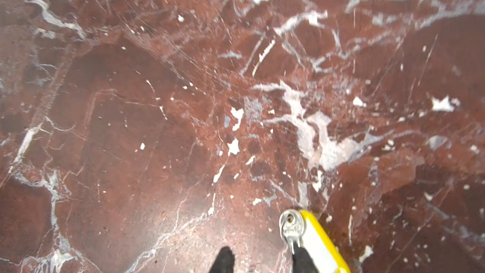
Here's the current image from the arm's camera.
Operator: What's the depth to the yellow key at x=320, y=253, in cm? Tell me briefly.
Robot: 15 cm or so.
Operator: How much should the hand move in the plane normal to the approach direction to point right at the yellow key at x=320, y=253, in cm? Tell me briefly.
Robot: Go 4 cm to the right and 5 cm down.
